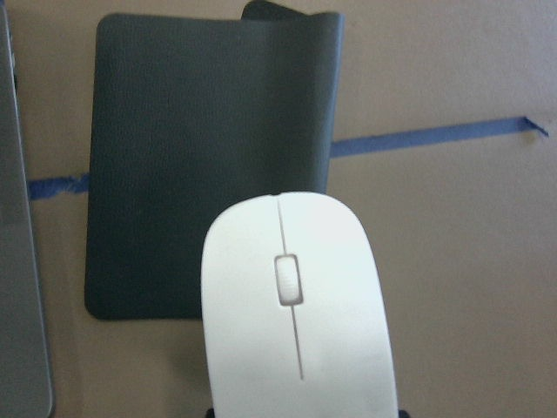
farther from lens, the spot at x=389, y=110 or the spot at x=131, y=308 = The spot at x=389, y=110
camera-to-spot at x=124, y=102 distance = 0.22 metres
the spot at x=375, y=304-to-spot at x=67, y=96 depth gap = 0.10 metres
